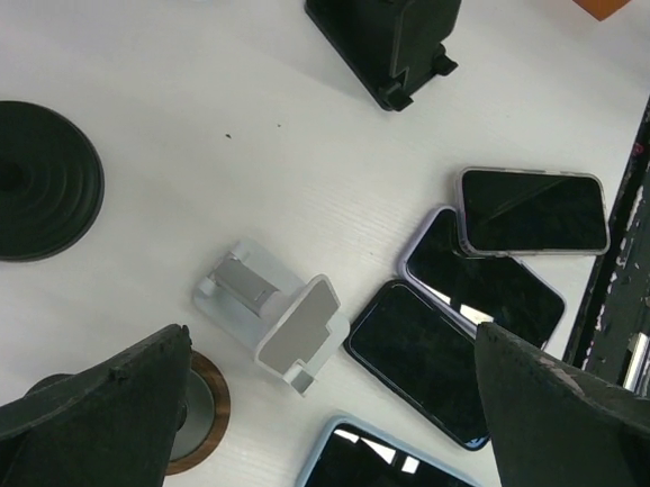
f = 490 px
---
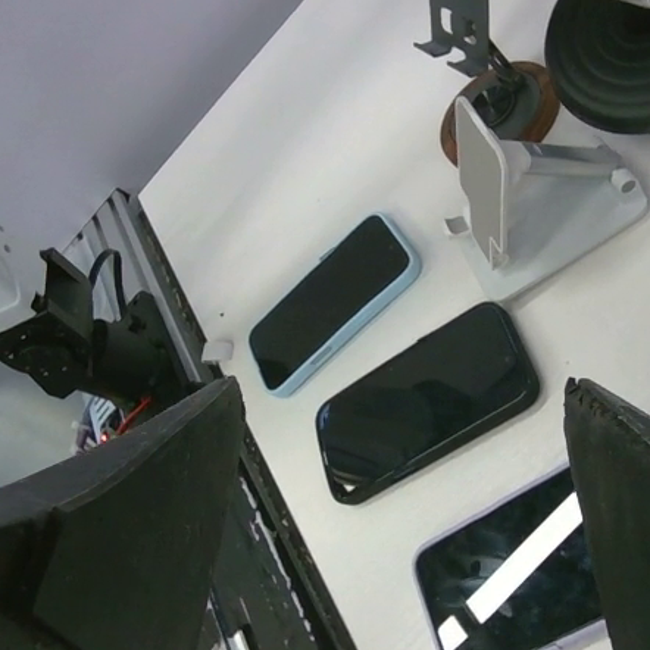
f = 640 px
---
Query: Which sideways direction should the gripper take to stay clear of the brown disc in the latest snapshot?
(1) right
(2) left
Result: 2
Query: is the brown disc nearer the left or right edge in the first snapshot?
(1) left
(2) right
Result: 1
